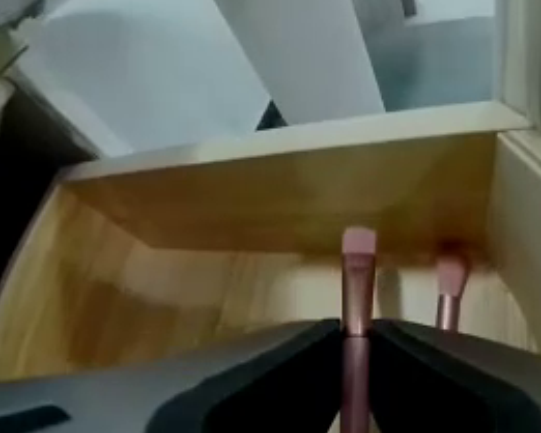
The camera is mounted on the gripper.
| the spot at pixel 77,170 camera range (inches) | 9 |
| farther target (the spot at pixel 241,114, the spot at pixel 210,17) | spot at pixel 241,114 |
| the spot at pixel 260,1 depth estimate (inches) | 21 |
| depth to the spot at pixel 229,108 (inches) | 41 |
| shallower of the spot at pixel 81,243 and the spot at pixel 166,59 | spot at pixel 81,243 |
